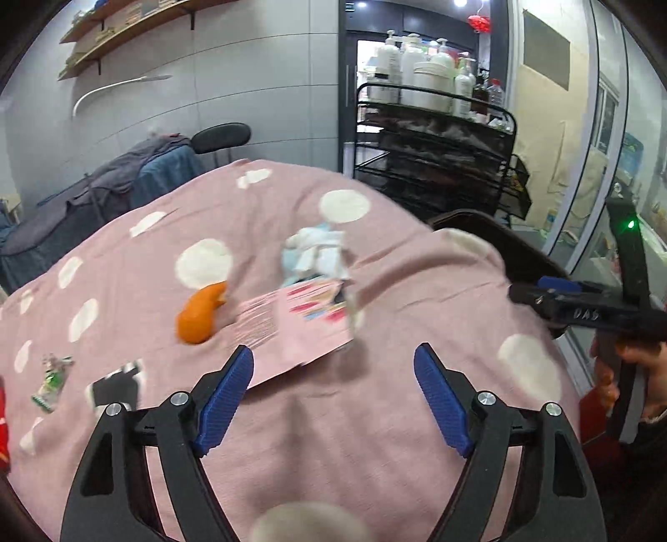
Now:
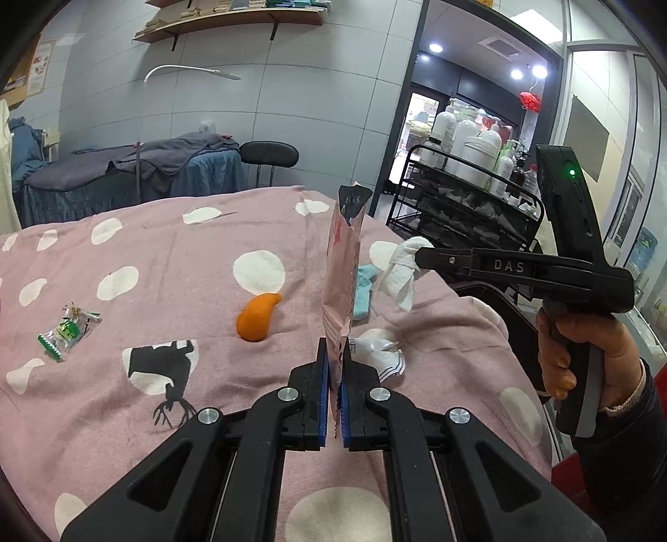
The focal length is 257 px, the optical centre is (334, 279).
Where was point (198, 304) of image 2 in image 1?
[147, 318]
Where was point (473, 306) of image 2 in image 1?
[451, 240]
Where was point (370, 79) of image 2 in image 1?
[303, 36]
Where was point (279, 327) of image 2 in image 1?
[229, 319]
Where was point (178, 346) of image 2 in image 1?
[127, 370]
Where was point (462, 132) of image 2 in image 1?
[409, 61]
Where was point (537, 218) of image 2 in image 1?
[510, 131]
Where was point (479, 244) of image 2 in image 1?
[455, 170]
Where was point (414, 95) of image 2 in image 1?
[360, 42]
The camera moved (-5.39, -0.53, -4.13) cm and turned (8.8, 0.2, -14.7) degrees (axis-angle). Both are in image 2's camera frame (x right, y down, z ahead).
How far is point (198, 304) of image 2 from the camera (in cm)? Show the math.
Match in image 1: (147, 318)
Lens distortion: too large to triangulate
Depth by eye ≈ 23.9 cm
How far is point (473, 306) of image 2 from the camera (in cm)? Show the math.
Match in image 1: (451, 240)
Lens distortion: too large to triangulate
Depth by eye ≈ 29.5 cm
